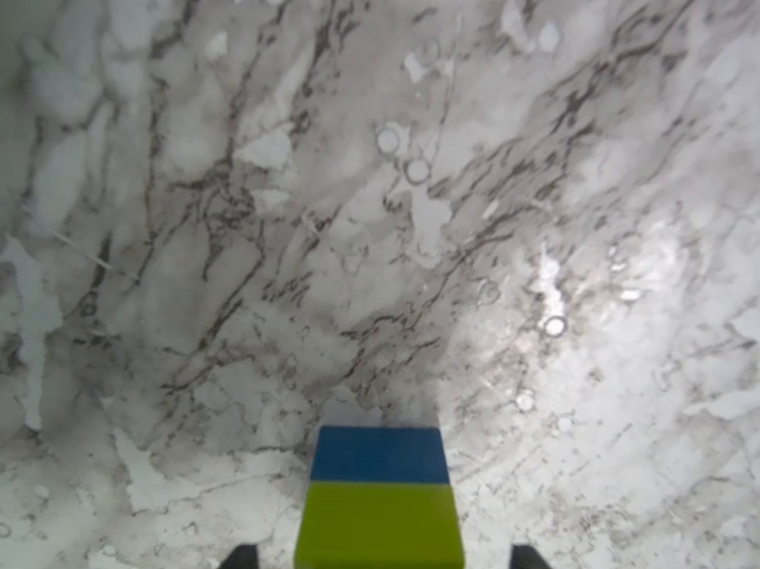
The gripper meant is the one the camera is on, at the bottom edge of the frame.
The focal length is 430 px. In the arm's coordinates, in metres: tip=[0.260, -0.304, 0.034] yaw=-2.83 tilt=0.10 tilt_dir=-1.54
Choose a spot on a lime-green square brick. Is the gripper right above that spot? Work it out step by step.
Lime-green square brick: at (381, 553)
Spot straight below the gripper: (376, 567)
Error right in the picture ≈ 0.000 m
Error up in the picture ≈ 0.017 m
Picture right, in the arm's axes = (cos(yaw), sin(yaw)) = (cos(-2.83), sin(-2.83)) = (-0.952, -0.307)
Picture up, in the arm's axes = (-sin(yaw), cos(yaw)) = (0.307, -0.952)
Move = error right * picture right + error up * picture up = 0.000 * (-0.952, -0.307) + 0.017 * (0.307, -0.952) = (0.005, -0.016) m
New position = tip + move = (0.260, -0.304) + (0.005, -0.016) = (0.265, -0.320) m
Distance to move = sqrt(0.005^2 + (-0.016)^2) = 0.017 m
Lined up (within 0.02 m)? 0.017 < 0.02, so yes
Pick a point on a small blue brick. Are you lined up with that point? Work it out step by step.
Small blue brick: at (360, 454)
Spot straight below the gripper: (376, 567)
Error right in the picture ≈ -0.004 m
Error up in the picture ≈ 0.018 m
Picture right, in the arm's axes = (cos(yaw), sin(yaw)) = (cos(-2.83), sin(-2.83)) = (-0.952, -0.307)
Picture up, in the arm's axes = (-sin(yaw), cos(yaw)) = (0.307, -0.952)
Move = error right * picture right + error up * picture up = -0.004 * (-0.952, -0.307) + 0.018 * (0.307, -0.952) = (0.009, -0.016) m
New position = tip + move = (0.260, -0.304) + (0.009, -0.016) = (0.269, -0.320) m
Distance to move = sqrt(0.009^2 + (-0.016)^2) = 0.018 m
Lined up (within 0.02 m)? 0.018 < 0.02, so yes
